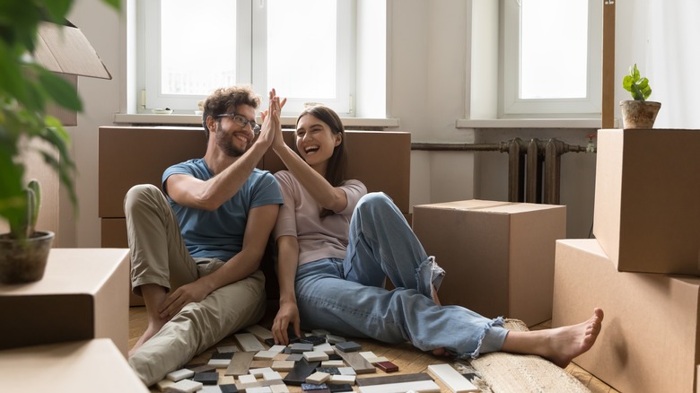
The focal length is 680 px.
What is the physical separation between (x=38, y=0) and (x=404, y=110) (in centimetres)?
310

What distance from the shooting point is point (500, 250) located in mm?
2289

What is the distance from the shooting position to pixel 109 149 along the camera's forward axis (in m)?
2.50

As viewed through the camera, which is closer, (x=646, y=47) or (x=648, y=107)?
(x=648, y=107)

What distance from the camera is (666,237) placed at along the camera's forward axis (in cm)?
154

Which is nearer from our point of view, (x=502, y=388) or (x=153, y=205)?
(x=502, y=388)

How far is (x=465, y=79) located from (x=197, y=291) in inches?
71.4

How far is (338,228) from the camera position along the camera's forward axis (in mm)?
2398

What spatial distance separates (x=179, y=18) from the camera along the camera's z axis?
10.9ft

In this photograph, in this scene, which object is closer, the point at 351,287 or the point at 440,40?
the point at 351,287

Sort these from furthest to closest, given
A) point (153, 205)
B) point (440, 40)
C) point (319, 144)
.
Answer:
1. point (440, 40)
2. point (319, 144)
3. point (153, 205)

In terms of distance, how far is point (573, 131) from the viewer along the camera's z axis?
3184mm

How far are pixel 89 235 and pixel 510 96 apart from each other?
2144mm

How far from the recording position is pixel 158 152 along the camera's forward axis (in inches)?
99.5

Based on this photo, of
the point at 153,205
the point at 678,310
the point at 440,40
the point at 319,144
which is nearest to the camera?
the point at 678,310

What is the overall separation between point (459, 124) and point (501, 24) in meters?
0.62

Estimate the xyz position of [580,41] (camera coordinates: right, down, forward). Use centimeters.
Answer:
(112, -75, 329)

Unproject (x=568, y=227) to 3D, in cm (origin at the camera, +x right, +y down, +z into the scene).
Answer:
(105, 15, 326)

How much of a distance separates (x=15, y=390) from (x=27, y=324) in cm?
24

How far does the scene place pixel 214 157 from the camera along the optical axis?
7.80 ft

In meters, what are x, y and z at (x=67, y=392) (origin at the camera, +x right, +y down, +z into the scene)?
(-0.34, 0.24, 0.83)

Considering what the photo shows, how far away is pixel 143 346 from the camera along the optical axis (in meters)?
1.71

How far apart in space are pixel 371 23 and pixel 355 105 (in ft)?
1.43
